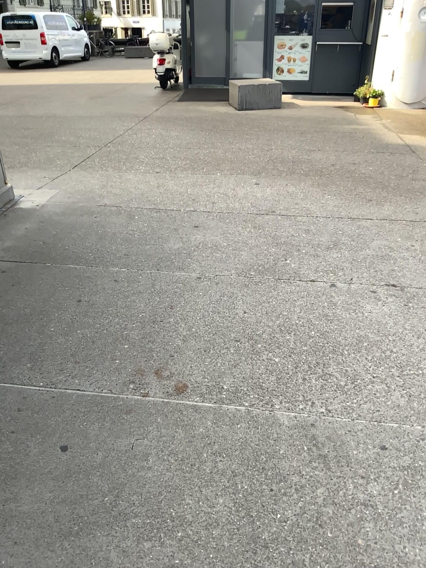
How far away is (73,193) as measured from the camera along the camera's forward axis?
4543 millimetres

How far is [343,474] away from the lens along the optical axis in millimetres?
1664

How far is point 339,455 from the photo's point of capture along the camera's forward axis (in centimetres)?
174

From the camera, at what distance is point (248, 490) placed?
1609 mm

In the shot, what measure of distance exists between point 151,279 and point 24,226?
147cm

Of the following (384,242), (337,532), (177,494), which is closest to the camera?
(337,532)

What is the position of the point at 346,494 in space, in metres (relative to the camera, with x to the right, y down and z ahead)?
(0.45, 0.73, 1.59)

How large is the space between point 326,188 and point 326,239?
125 cm

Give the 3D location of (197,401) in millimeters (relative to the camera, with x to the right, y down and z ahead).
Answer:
(-62, 527, 2010)

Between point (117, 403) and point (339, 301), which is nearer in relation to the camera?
point (117, 403)

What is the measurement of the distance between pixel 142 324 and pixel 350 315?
1138mm

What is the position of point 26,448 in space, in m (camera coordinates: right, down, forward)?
(-0.70, 0.64, 1.78)

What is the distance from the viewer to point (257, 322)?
254cm

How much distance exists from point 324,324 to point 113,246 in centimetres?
168

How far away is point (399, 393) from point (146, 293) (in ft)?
4.92

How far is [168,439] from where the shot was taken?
1.82m

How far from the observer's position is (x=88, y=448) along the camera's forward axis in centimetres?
177

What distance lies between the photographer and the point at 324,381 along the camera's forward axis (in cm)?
211

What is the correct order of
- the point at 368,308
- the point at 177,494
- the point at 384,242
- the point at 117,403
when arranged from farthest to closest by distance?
the point at 384,242 → the point at 368,308 → the point at 117,403 → the point at 177,494

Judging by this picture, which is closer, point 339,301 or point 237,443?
point 237,443

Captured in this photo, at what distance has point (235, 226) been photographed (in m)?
3.78

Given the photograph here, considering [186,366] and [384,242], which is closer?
[186,366]

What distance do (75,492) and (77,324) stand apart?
108cm
